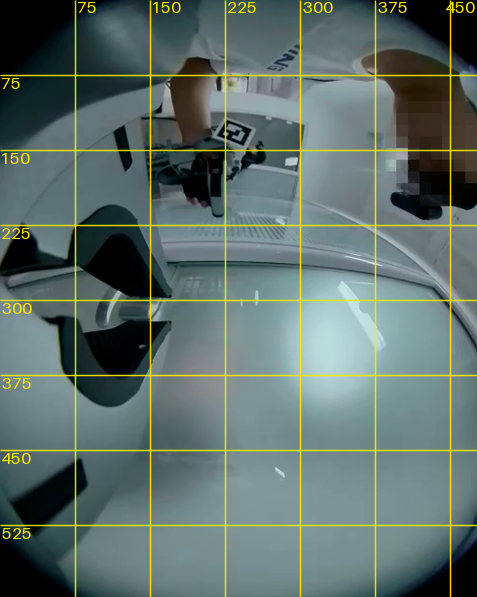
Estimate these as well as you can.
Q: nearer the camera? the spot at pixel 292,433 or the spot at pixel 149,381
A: The spot at pixel 292,433.
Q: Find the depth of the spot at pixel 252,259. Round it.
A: It's 0.34 m away.
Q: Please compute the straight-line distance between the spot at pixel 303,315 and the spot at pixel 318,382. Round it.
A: Just about 0.12 m.
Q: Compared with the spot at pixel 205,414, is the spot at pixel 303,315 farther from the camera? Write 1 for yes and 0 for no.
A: 1
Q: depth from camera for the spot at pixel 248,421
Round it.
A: I'd estimate 0.13 m.
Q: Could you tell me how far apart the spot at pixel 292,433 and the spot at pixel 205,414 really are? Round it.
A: Looks like 0.10 m.
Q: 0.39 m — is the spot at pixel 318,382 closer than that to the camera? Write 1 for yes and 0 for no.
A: 1
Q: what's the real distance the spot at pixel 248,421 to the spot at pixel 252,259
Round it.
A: Straight line: 0.31 m.
